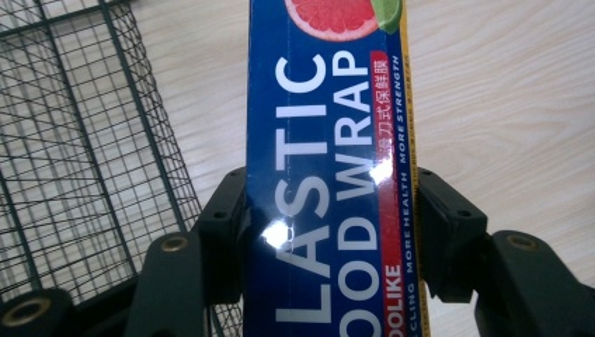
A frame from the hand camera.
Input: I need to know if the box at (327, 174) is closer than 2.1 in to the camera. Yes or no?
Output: no
